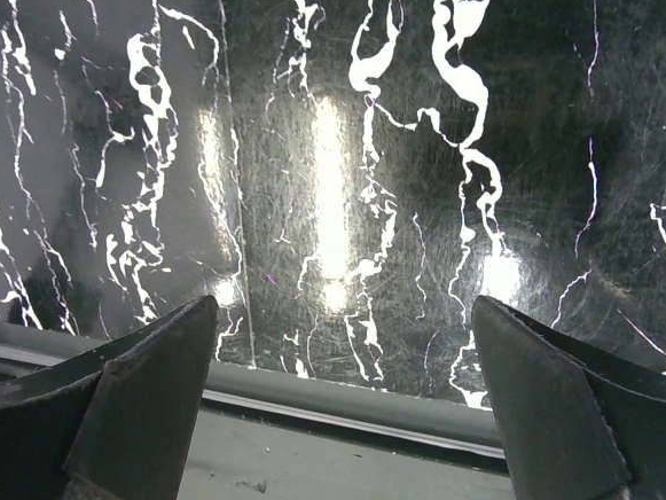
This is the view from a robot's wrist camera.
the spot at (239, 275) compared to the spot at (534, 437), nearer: spot at (534, 437)
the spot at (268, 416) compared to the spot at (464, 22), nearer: spot at (464, 22)
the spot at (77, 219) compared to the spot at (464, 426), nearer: spot at (464, 426)
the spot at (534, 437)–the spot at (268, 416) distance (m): 0.239
